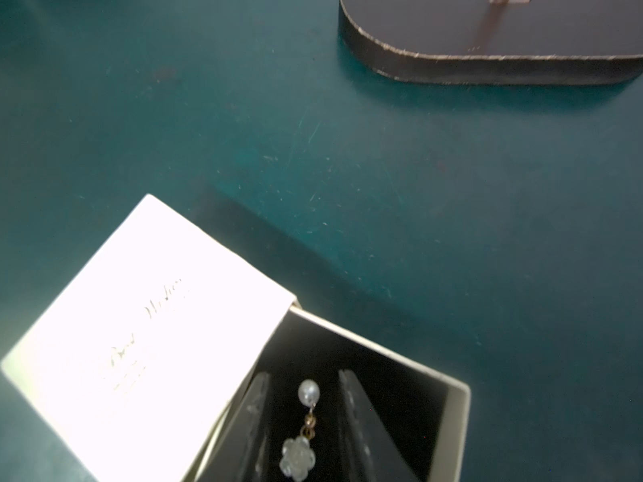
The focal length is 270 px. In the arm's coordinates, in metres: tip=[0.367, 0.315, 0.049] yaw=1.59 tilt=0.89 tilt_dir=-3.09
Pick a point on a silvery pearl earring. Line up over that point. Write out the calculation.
Silvery pearl earring: pixel (297, 462)
Going straight down, the gripper lands at: (300, 385)
Error right in the image ≈ 0.000 m
Error up in the image ≈ -0.021 m
Image right, in the arm's axes = (cos(yaw), sin(yaw)) = (cos(1.59), sin(1.59)) = (-0.019, 1.000)
Image up, in the arm's axes = (-sin(yaw), cos(yaw)) = (-1.000, -0.019)
Move = error right × image right + error up × image up = 0.000 × (-0.019, 1.000) + (-0.021) × (-1.000, -0.019) = (0.021, 0.000) m
Goal = tip + move = (0.367, 0.315) + (0.021, 0.000) = (0.388, 0.315) m
Distance to move = √(0.021² + 0.000²) = 0.021 m
Lined up to begin with (within 0.02 m)? 0.021 ≥ 0.02, so no
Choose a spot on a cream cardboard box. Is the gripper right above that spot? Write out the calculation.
Cream cardboard box: pixel (131, 365)
Going straight down, the gripper lands at: (300, 385)
Error right in the image ≈ -0.061 m
Error up in the image ≈ 0.007 m
Image right, in the arm's axes = (cos(yaw), sin(yaw)) = (cos(1.59), sin(1.59)) = (-0.019, 1.000)
Image up, in the arm's axes = (-sin(yaw), cos(yaw)) = (-1.000, -0.019)
Move = error right × image right + error up × image up = -0.061 × (-0.019, 1.000) + 0.007 × (-1.000, -0.019) = (-0.006, -0.061) m
Goal = tip + move = (0.367, 0.315) + (-0.006, -0.061) = (0.361, 0.254) m
Distance to move = √((-0.006)² + (-0.061)²) = 0.061 m
Lined up (within 0.02 m)? 0.061 ≥ 0.02, so no
